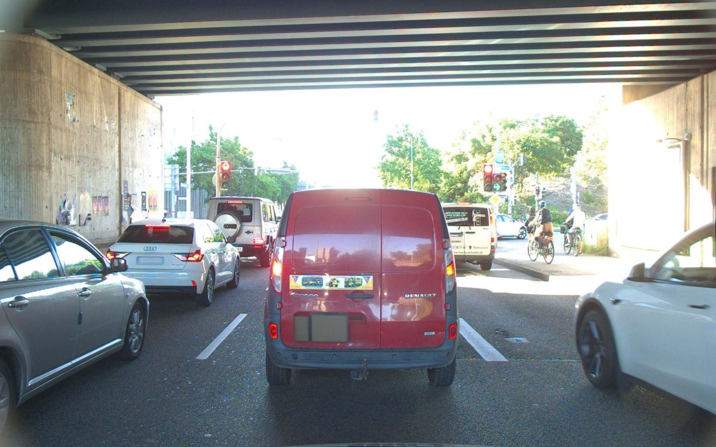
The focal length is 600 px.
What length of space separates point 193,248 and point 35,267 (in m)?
5.28

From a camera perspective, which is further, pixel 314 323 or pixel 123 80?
pixel 123 80

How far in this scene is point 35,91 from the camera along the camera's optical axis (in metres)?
12.2

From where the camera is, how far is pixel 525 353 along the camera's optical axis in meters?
6.92

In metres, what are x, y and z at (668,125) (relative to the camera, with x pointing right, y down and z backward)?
(8.26, -2.43, -16.30)

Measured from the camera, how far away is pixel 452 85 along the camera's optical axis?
18.7m

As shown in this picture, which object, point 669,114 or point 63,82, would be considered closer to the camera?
point 63,82

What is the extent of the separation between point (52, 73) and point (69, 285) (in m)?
9.54

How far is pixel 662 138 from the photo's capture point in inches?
606

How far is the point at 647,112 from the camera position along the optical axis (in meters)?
17.4

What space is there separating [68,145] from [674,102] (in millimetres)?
15092

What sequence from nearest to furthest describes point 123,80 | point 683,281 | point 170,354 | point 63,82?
1. point 683,281
2. point 170,354
3. point 63,82
4. point 123,80

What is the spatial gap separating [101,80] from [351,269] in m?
12.5

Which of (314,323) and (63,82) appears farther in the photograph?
(63,82)

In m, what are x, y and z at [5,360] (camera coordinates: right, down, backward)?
(-2.35, 0.88, -3.95)

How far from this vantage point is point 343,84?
18334 mm

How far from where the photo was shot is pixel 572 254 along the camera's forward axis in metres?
20.4

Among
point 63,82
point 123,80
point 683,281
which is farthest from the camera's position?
point 123,80

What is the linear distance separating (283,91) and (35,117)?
8.44m

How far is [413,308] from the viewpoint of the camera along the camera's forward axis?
508 cm

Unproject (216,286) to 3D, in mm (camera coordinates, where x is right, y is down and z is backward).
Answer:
(-2629, 1138, -10740)

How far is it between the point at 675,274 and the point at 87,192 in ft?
43.4

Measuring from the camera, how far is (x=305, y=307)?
506cm
